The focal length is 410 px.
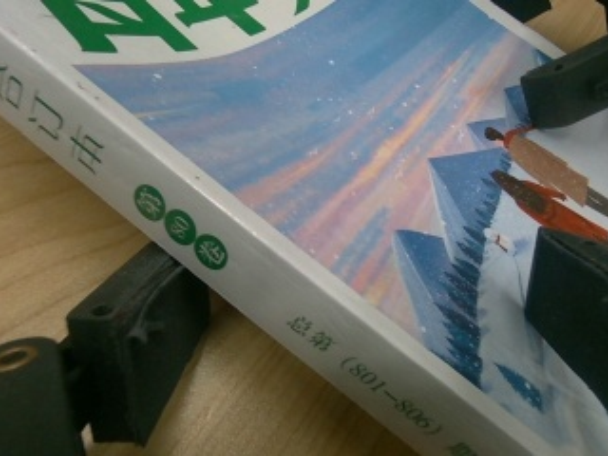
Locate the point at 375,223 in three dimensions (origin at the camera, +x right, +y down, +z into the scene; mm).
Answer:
(16, -1, 92)

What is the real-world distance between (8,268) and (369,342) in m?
0.09

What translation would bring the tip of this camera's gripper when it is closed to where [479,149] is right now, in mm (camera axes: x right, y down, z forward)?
(37, -31, 9)

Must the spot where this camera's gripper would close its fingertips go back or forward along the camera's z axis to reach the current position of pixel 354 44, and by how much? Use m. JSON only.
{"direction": "forward", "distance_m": 0.028}

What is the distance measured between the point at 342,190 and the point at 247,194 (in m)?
0.02

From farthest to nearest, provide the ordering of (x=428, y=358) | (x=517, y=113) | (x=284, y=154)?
(x=517, y=113), (x=284, y=154), (x=428, y=358)

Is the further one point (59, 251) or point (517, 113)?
point (517, 113)

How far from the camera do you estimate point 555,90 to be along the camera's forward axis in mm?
137

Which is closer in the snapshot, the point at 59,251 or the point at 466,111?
the point at 59,251

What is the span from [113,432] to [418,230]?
7.1cm

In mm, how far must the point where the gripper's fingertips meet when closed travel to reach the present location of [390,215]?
21

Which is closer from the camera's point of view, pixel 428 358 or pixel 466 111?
pixel 428 358

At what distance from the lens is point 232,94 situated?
0.331 feet

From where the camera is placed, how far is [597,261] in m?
0.07

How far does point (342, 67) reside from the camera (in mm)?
129

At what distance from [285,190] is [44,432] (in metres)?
0.06

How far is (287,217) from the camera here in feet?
0.28

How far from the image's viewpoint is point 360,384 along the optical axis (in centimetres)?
7.6

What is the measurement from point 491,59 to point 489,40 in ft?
0.04

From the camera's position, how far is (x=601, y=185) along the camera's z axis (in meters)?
0.13

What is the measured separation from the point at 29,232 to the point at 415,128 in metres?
0.11

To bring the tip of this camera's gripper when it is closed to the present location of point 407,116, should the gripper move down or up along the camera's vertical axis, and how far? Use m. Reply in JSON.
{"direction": "up", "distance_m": 0.041}

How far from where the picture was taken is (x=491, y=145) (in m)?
0.12

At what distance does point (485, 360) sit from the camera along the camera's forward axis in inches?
3.18

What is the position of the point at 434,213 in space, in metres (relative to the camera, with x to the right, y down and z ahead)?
(0.032, -0.003, 0.099)

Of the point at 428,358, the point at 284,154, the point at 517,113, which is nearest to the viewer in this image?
the point at 428,358

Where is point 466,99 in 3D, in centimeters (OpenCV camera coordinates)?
(5.7, -4.5, 14.0)
